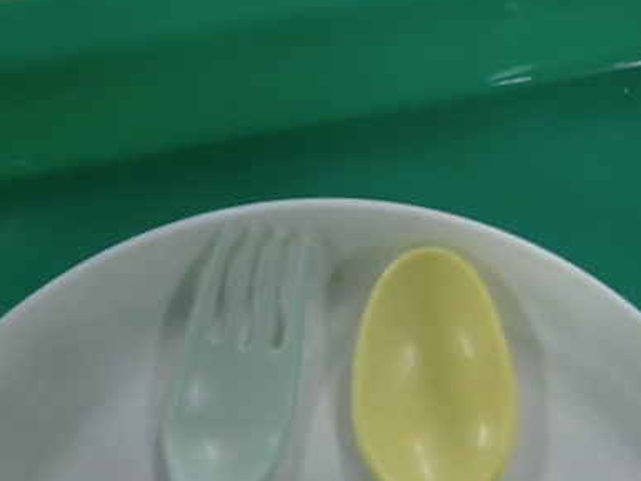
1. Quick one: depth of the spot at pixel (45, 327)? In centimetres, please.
15.7 centimetres
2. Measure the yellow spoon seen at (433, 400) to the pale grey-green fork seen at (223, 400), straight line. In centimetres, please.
4.3 centimetres
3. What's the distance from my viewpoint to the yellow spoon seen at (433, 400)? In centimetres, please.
15.2 centimetres
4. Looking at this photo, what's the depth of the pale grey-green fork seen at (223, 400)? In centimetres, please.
15.8 centimetres
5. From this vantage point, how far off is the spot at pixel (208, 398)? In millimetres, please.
158 millimetres
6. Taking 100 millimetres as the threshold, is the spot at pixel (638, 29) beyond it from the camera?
yes
